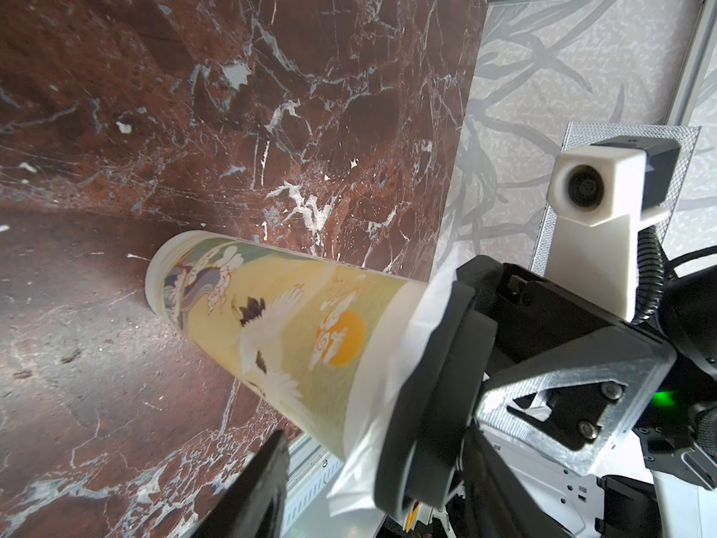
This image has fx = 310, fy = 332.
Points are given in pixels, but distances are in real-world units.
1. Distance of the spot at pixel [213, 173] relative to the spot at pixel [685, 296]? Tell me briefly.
Around 29.9 cm.
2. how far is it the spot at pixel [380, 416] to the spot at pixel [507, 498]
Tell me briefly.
They're about 4.0 cm apart.
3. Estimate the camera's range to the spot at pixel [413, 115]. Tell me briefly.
Somewhere near 44.3 cm.
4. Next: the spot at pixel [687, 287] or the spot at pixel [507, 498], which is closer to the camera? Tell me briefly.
Closer: the spot at pixel [507, 498]
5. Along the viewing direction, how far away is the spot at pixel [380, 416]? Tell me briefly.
The depth is 9.6 cm.
